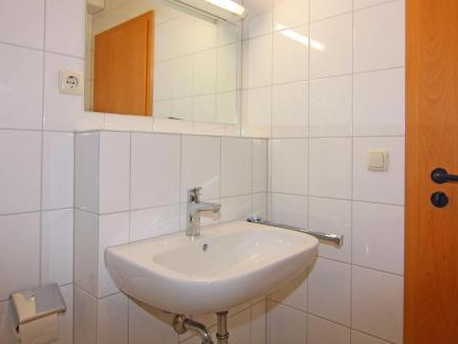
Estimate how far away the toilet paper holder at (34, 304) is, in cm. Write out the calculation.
Edge pixels: (12, 313), (62, 293)
Physical size ≈ 15.1 cm
Apparent size = √((62 − 12)² + (313 − 293)²) = 54 px
Focal length ≈ 320 px
Distance from the camera = focal length × physical size ÷ apparent size = 320 × 15.1 ÷ 54 = 89.5 cm
